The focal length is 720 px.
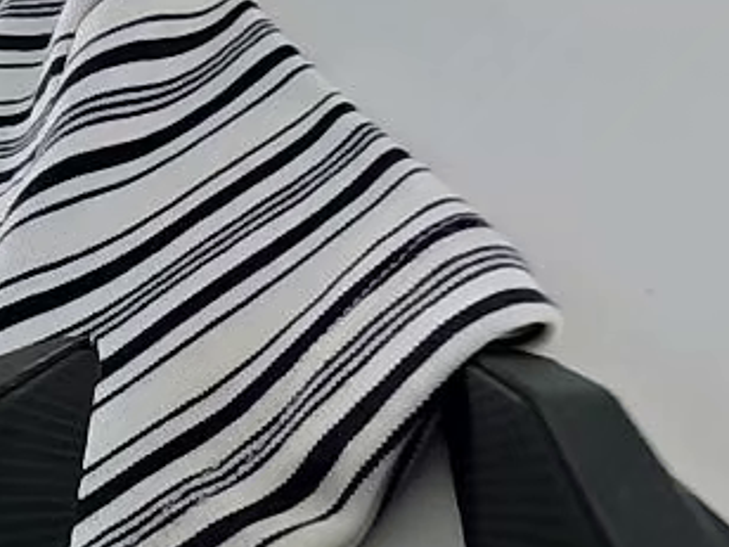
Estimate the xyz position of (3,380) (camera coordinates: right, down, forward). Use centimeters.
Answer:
(-3.8, 1.1, 7.2)

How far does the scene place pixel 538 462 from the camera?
2.72 inches

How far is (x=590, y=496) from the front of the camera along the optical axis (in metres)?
0.062

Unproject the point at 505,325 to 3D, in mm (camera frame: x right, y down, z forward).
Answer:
(18, 7, 94)

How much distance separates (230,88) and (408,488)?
0.084 metres

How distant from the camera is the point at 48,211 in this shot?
5.11 inches

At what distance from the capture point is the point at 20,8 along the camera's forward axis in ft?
0.571

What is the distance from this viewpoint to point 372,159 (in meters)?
0.123

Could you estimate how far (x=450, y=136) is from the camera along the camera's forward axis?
0.127 m

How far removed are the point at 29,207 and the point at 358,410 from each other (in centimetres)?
7.9

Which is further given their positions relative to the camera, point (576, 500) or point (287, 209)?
point (287, 209)

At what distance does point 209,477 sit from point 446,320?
1.54 inches

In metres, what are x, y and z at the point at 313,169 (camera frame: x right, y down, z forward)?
(-0.009, -0.018, 0.125)

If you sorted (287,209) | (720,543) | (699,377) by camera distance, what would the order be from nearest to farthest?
(720,543), (699,377), (287,209)

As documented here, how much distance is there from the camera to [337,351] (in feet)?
0.334

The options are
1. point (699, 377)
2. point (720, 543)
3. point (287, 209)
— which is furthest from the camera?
point (287, 209)

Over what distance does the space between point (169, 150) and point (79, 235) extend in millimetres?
23

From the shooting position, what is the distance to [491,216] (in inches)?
4.51

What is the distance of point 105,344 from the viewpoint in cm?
11.4

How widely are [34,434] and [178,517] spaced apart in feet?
0.093

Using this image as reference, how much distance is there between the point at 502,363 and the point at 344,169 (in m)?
0.049

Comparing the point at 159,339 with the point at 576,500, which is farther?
the point at 159,339
